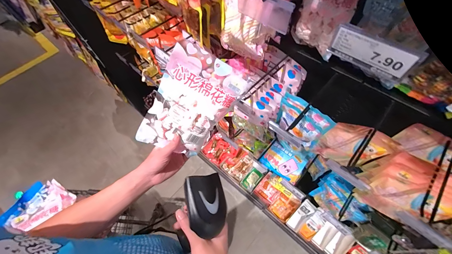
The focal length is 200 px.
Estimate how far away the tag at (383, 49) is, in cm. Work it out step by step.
Opposite edges: (335, 30), (420, 63)
Physical span ≈ 11.3 cm
Span in the image = √((420 - 335)² + (63 - 30)²) = 91 px
Distance = focal length · physical span / span in the image = 200 · 11.3 / 91 = 24.8 cm
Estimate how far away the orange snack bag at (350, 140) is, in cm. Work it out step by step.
Opposite edges: (319, 137), (401, 149)
Physical span ≈ 26.5 cm
Span in the image = √((401 - 319)² + (149 - 137)²) = 83 px
Distance = focal length · physical span / span in the image = 200 · 26.5 / 83 = 63.9 cm
